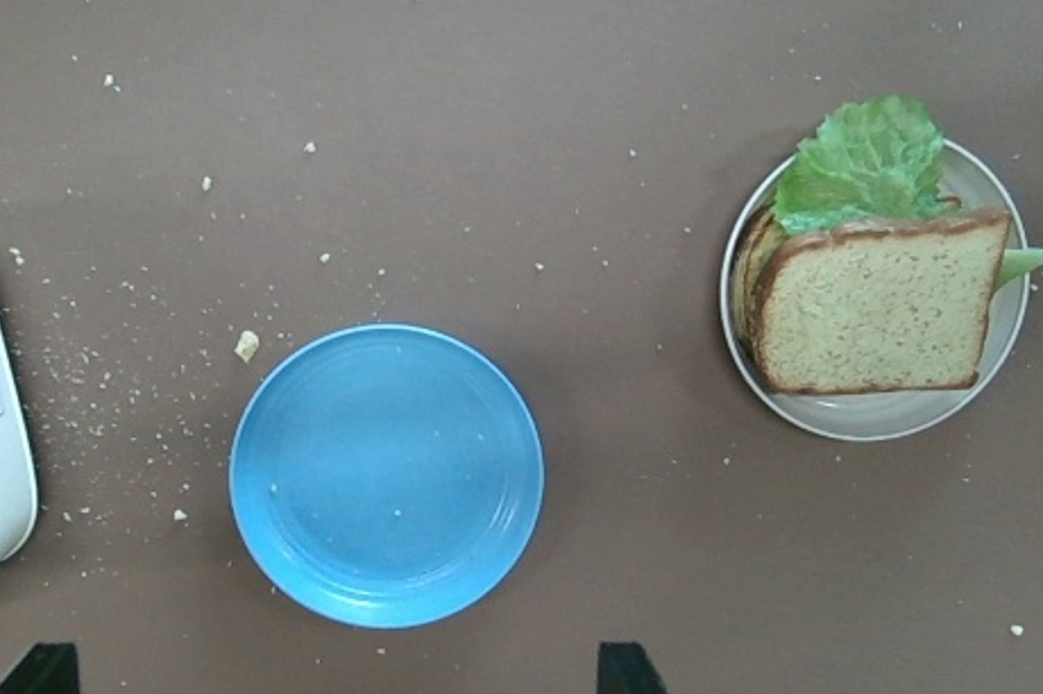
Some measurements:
Question: For a narrow frame that holds only half the photo, right or left, which half should go in so the green lettuce leaf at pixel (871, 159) is included?
a. right
b. left
Answer: a. right

Question: Which would be less likely to stick out past the edges of a small coaster if placed on it, the blue plate at pixel (386, 472) or the green lettuce leaf?
a. the green lettuce leaf
b. the blue plate
Answer: a. the green lettuce leaf

Question: Which would more easily pass through a narrow gap, the blue plate at pixel (386, 472) or the green lettuce leaf?
a. the green lettuce leaf
b. the blue plate
Answer: a. the green lettuce leaf

Question: If you faced the camera, which of your ears, left or right, would be nearer to the green lettuce leaf?
a. right
b. left
Answer: b. left

